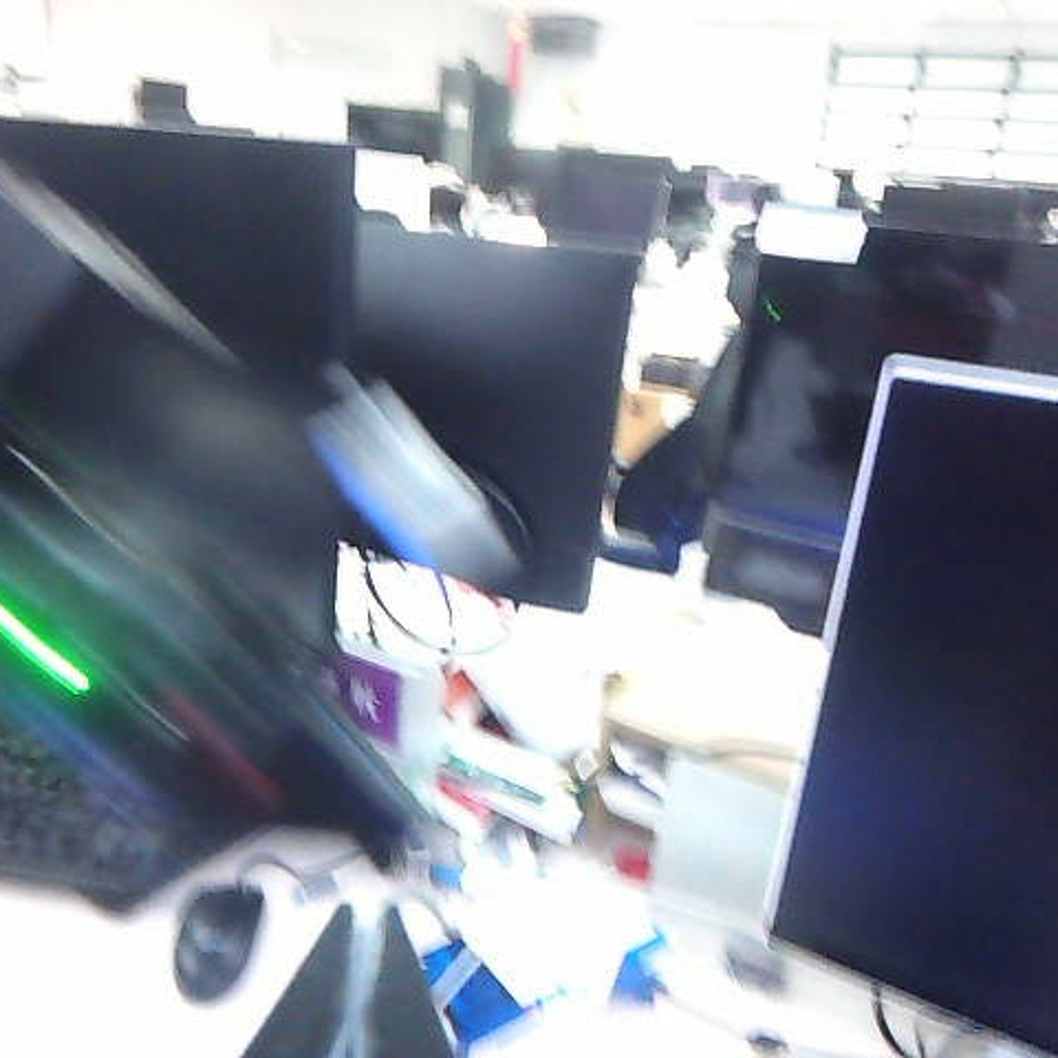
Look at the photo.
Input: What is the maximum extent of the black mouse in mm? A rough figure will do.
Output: 84 millimetres
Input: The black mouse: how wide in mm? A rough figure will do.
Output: 53 millimetres
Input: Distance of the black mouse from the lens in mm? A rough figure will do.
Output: 722 millimetres
